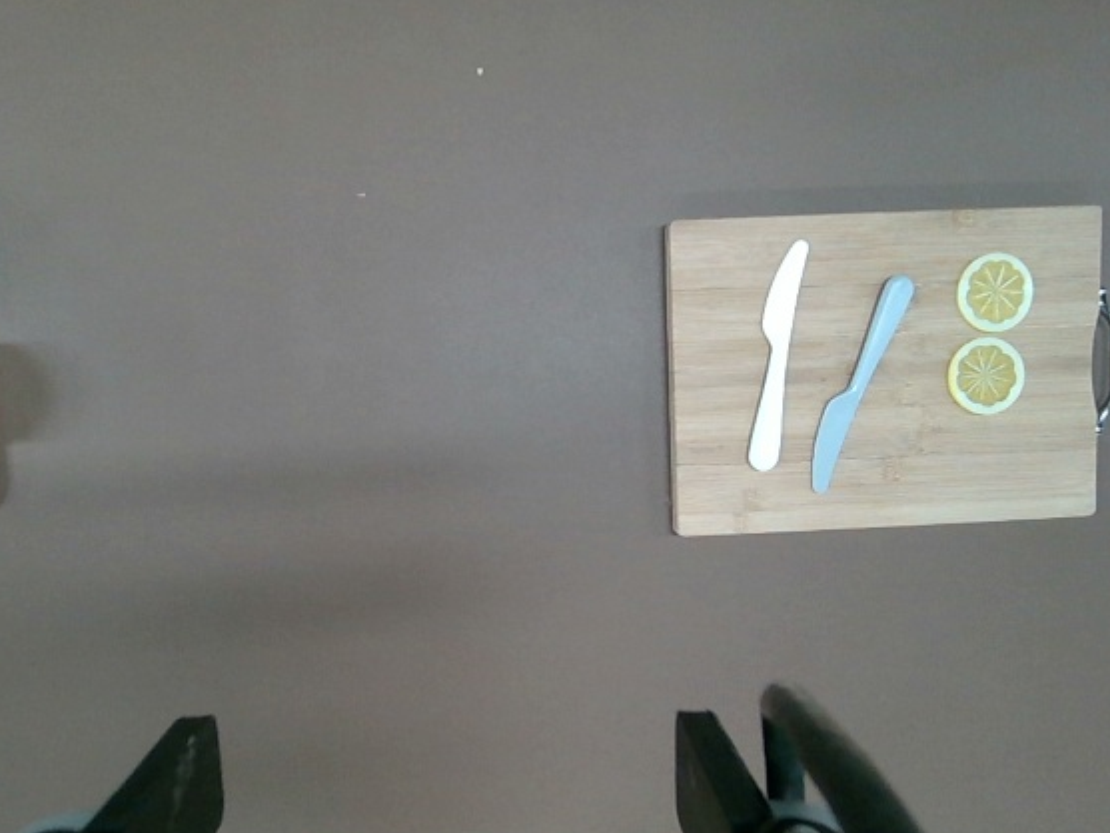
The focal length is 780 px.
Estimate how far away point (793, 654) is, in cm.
61.3
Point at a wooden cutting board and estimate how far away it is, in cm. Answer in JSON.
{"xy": [925, 460], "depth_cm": 59.1}
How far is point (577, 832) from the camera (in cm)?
62.0
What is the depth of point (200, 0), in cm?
56.8
